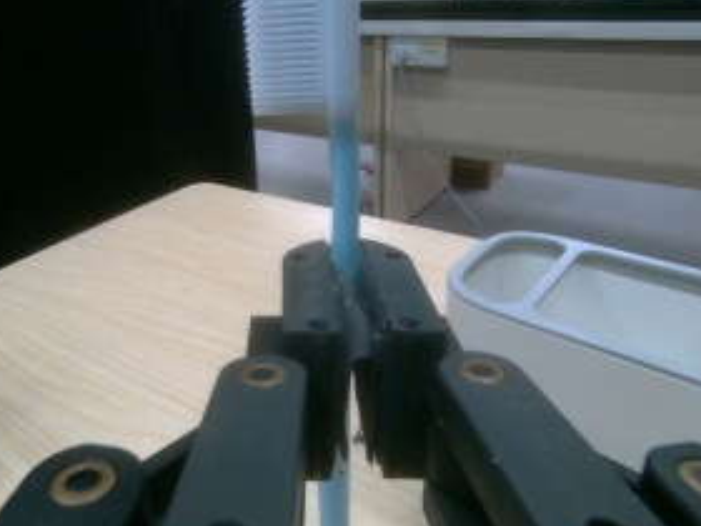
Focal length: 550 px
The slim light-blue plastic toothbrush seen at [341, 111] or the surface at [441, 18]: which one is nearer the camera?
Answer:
the slim light-blue plastic toothbrush seen at [341, 111]
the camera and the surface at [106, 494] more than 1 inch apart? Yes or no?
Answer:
yes
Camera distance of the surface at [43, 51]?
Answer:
44.2 inches
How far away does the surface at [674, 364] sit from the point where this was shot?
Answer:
7.4 inches
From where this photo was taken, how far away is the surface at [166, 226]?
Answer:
21.6 inches
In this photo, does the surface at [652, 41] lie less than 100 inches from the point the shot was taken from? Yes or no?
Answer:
yes
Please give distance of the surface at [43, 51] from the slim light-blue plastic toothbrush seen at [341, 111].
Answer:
51.6 inches
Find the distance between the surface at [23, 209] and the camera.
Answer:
45.9 inches
